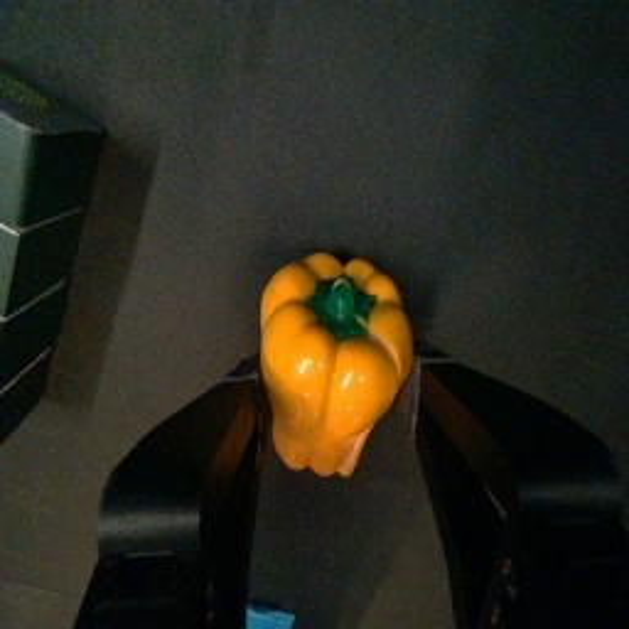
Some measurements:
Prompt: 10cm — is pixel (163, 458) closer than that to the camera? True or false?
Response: true

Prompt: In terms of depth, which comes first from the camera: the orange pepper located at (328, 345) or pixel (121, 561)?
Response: pixel (121, 561)

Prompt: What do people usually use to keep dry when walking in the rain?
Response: An umbrella or raincoat

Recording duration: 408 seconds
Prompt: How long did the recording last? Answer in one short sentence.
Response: The recording lasted 408 seconds.

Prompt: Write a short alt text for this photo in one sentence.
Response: A shiny orange bell pepper with a green stem sits between two black gripper fingers over a dark surface.

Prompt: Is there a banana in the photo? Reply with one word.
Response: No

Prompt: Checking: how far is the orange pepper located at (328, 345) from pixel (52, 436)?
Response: 12.4cm

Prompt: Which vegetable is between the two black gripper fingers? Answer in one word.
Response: Pepper

